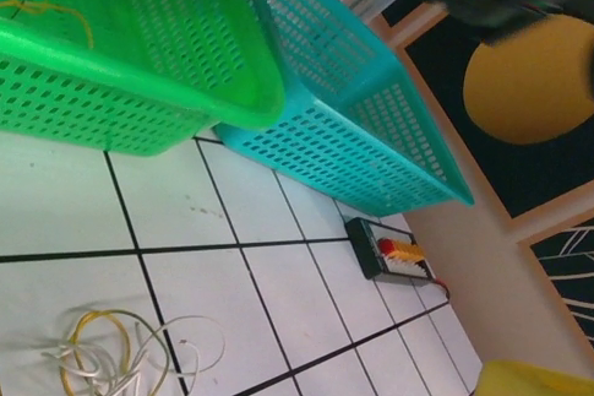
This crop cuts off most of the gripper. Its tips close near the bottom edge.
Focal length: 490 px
how far ahead along the gripper direction is the light blue basket at pixel (357, 136)
A. 0.579 meters B. 0.186 meters C. 0.328 meters
C
For the next grasp on the green basket at pixel (179, 63), shift left or shift right?
A. left B. right
A
From the tips of the fingers, how far forward along the approach axis is the green basket at pixel (179, 63)?
A. 1.120 meters B. 2.116 meters C. 0.592 meters D. 0.314 meters
D
Is the green basket at pixel (179, 63) higher or lower than the gripper's aim point in the wrist camera, and by what distance? Answer in metres.
0.006 meters up
Q: lateral offset of the light blue basket at pixel (357, 136) from the end effector's fingertips.
A. 0.107 meters to the right B. 0.107 meters to the left
A
